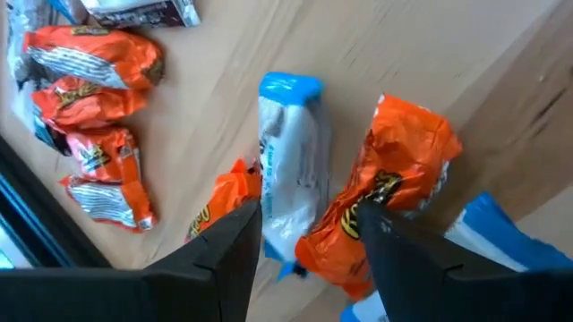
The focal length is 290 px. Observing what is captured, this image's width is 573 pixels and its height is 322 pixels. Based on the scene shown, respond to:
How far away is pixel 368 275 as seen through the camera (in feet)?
0.375

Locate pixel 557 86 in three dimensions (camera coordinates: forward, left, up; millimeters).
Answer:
(87, -81, 23)

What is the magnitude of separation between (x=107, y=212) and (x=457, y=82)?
215 millimetres

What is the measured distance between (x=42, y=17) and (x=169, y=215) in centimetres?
14.4

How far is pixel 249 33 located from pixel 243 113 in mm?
36

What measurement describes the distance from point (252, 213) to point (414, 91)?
0.072m

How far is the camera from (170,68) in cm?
15.5

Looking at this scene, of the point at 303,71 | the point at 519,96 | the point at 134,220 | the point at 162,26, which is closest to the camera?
the point at 519,96

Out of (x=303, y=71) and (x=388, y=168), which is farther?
(x=303, y=71)

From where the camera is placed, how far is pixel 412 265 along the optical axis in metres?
0.071

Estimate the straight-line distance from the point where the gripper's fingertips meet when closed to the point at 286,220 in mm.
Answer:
20

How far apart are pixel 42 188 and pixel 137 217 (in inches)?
5.79

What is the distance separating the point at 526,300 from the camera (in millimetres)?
42

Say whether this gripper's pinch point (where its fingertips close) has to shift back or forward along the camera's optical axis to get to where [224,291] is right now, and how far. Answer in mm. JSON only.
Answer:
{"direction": "back", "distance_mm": 47}

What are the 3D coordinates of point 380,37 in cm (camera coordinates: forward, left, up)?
(10.5, -3.3, 4.6)

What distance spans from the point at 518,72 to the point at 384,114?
0.140 ft

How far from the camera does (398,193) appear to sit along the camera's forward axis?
3.93 inches

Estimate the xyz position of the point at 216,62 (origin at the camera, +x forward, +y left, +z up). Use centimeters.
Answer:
(14.1, 3.5, 4.9)

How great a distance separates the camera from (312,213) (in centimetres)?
12.3

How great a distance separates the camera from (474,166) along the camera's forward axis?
0.103 m

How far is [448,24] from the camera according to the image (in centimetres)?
9.5

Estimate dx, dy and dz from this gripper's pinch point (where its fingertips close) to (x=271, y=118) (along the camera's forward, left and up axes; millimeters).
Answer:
(5, 17, 37)

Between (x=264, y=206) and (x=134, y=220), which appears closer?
(x=264, y=206)

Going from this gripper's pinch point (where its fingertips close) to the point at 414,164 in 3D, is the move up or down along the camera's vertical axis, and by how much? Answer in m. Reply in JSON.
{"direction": "up", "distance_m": 0.019}

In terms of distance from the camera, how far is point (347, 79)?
0.115 m

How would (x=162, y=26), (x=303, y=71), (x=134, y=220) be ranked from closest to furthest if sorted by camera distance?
(x=303, y=71), (x=162, y=26), (x=134, y=220)

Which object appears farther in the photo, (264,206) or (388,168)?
(264,206)
